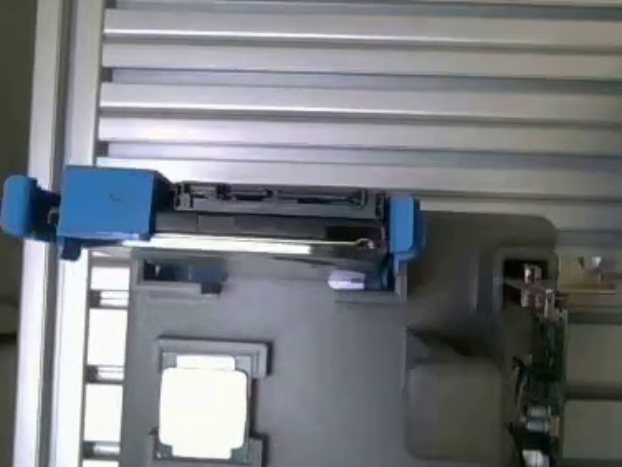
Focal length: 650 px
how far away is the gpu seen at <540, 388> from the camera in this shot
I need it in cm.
26.2 centimeters
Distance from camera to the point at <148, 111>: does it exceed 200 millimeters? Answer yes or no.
yes
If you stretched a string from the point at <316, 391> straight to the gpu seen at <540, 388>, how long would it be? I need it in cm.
11.6 centimeters
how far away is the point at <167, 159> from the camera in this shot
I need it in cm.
35.5 centimeters
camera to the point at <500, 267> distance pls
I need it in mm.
293 millimeters
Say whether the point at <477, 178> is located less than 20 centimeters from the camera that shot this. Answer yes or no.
no
